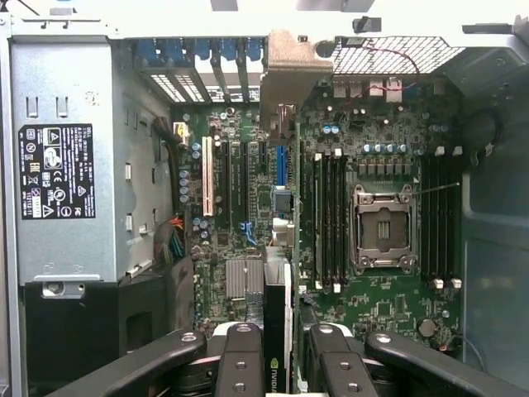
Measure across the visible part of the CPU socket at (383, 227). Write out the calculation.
Physical size ≈ 8.3 cm
Endpoints: (383, 193), (383, 267)
Size in the image = 267 − 193 = 74 px
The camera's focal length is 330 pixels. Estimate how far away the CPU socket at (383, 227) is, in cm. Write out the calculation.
Distance = focal length × physical size / size in the image = 330 × 8.3 / 74 = 37.0 cm
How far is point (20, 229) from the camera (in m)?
0.219
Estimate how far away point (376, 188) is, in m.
0.369
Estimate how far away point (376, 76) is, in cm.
33.2
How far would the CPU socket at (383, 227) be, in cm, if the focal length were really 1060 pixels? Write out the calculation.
Distance = focal length × physical size / size in the image = 1060 × 8.3 / 74 = 118.9 cm
